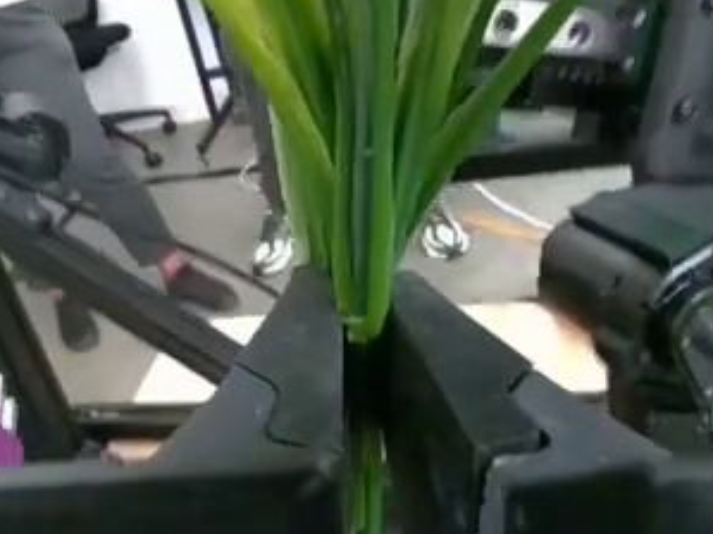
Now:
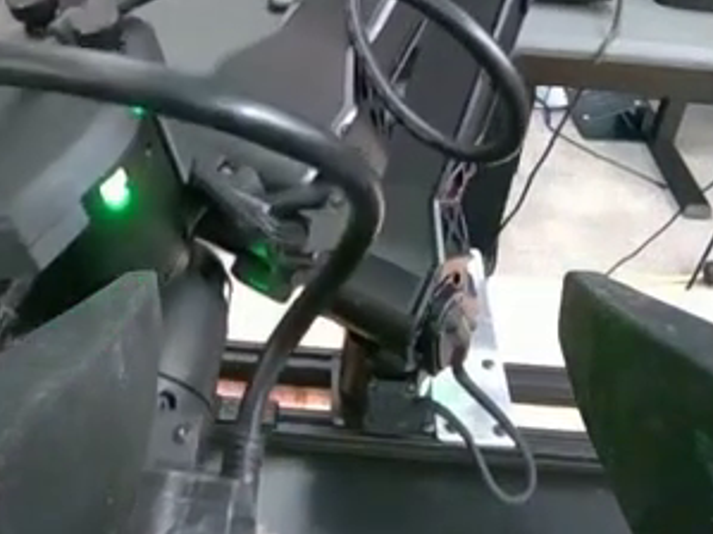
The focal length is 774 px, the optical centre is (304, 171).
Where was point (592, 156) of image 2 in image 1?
out of view
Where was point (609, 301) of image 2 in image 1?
on the gripper
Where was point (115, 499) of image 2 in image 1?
on the gripper
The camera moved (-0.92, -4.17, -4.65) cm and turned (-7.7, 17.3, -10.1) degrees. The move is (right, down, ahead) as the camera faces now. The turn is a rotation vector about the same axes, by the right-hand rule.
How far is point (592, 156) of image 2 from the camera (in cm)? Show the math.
In image 1: out of view, so can't triangulate
Depth ≈ 244.8 cm
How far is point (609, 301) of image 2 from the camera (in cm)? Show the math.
In image 1: it moves with the camera, so can't triangulate
Depth ≈ 9.3 cm
